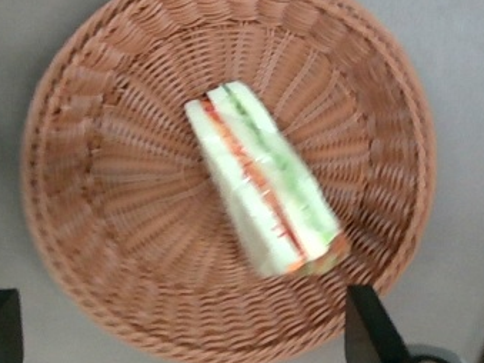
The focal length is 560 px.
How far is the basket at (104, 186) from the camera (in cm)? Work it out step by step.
True span ≈ 28.9 cm
Edges: (83, 309), (373, 19)
Apparent span = √((373 − 83)² + (309 − 19)²) = 410 px
Distance from the camera = focal length × true span / apparent span = 560 × 28.9 / 410 = 39.5 cm
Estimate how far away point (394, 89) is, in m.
0.402
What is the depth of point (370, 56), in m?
0.398
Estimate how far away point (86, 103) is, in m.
0.399
